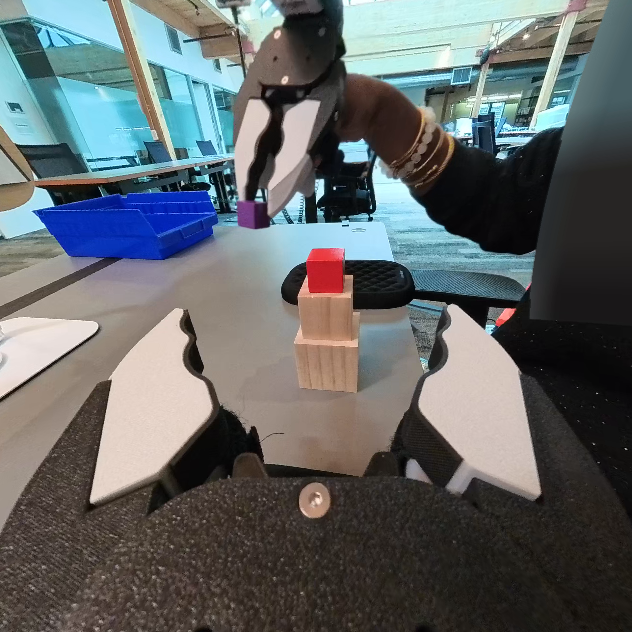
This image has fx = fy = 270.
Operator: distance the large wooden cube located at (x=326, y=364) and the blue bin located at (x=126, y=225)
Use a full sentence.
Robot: The real-world distance between the large wooden cube located at (x=326, y=364) and the blue bin located at (x=126, y=225) is approximately 52.3 centimeters.
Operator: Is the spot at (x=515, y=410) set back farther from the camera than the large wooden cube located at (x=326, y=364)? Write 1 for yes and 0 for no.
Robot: 0
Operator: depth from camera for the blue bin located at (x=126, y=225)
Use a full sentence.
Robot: The camera is separated from the blue bin located at (x=126, y=225) by 51.1 centimeters.
